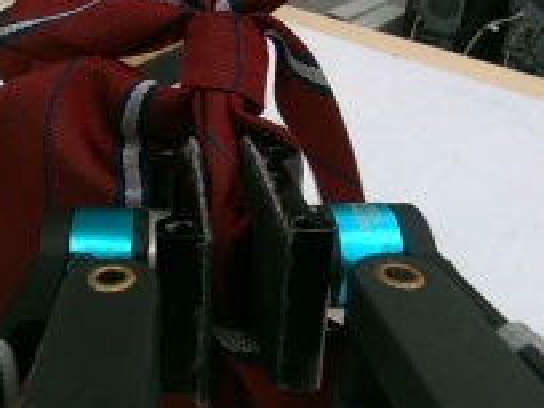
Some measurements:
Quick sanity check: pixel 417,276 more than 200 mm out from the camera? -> no
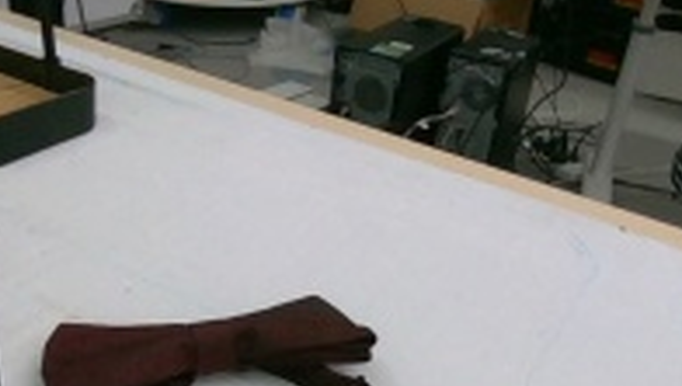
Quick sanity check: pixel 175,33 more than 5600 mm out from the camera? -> no
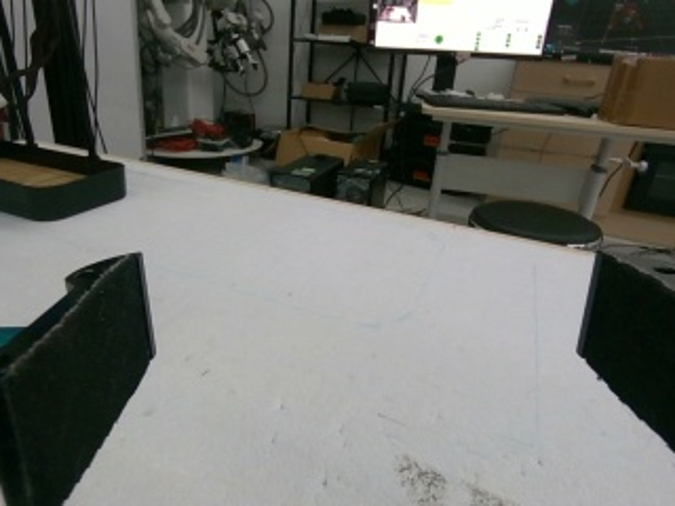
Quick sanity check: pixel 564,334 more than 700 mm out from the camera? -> no
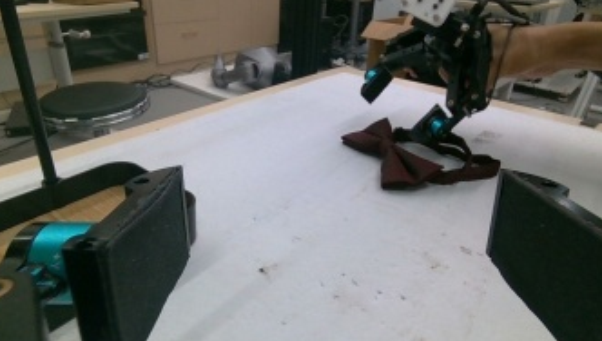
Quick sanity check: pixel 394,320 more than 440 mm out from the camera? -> no
